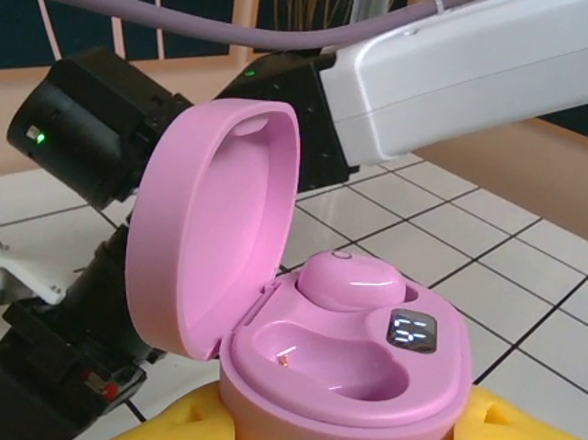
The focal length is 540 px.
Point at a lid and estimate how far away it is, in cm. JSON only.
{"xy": [210, 224], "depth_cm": 9.5}
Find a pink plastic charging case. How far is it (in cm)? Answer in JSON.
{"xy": [344, 414], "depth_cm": 6.9}
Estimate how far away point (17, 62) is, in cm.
55.5
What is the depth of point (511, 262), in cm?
62.8
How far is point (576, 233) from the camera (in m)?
0.78
